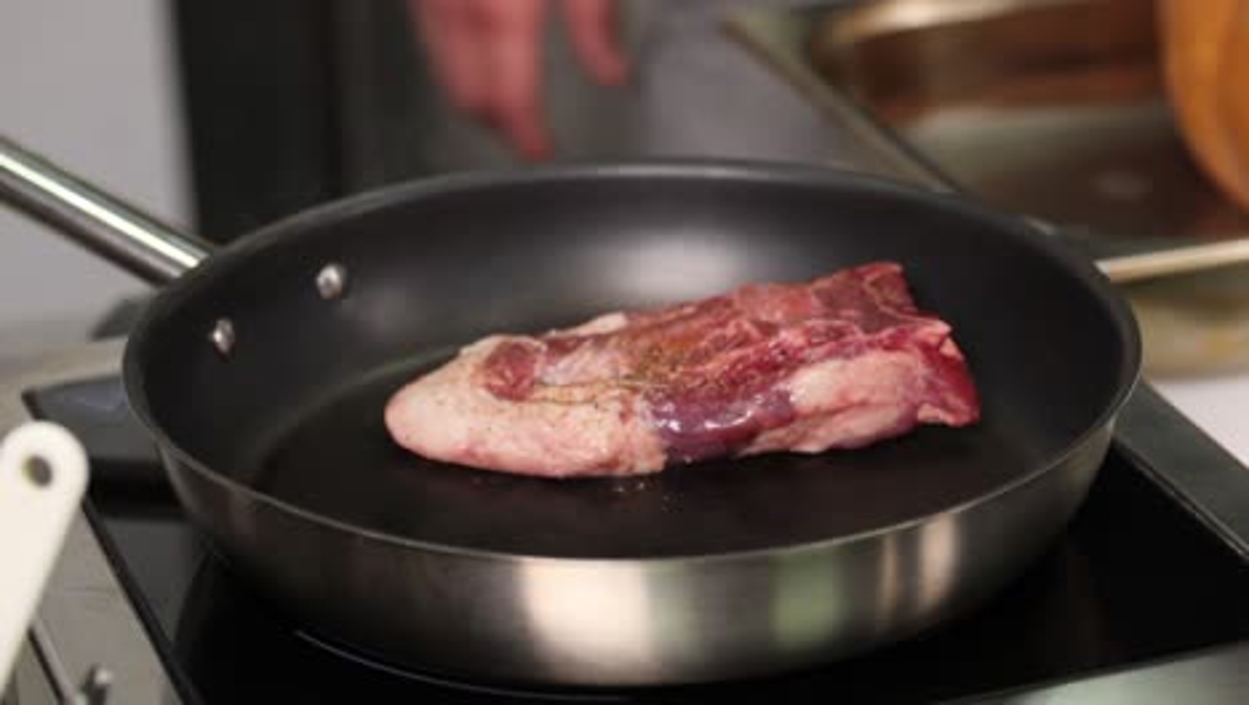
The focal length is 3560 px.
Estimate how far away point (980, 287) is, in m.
1.043
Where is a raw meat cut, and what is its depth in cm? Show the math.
Pixel: (695, 380)
Endpoints: (385, 417), (962, 353)
Size in pixels = sqrt((962 - 385)^2 + (417 - 353)^2) = 581 px
Physical size ≈ 16.1 cm
Distance from the camera = focal length * physical size / size in pixels = 3560 * 16.1 / 581 = 98.7 cm
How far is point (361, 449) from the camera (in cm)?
99.8
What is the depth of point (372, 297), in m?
1.074
